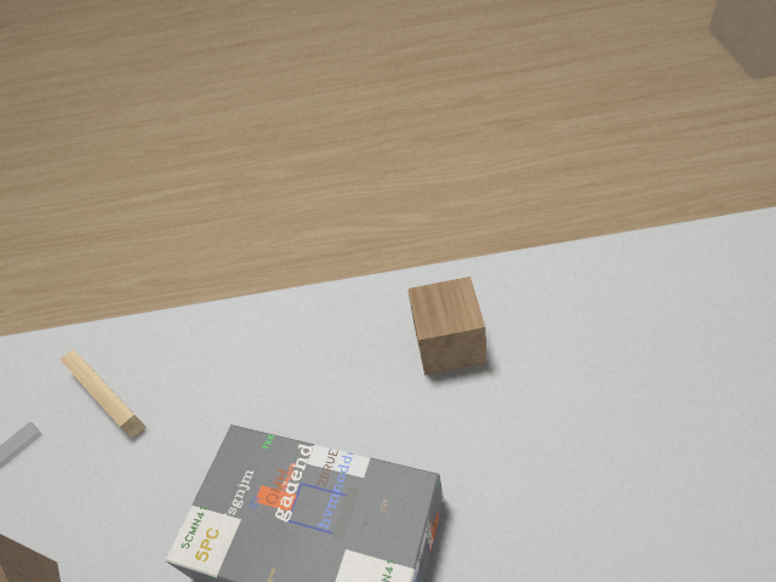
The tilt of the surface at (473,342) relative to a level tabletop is 90°.
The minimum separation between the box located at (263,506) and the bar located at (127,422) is 69 mm.
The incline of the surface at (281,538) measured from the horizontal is 0°.
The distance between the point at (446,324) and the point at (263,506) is 132 mm.
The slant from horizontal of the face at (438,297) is 0°.
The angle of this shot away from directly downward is 39°.
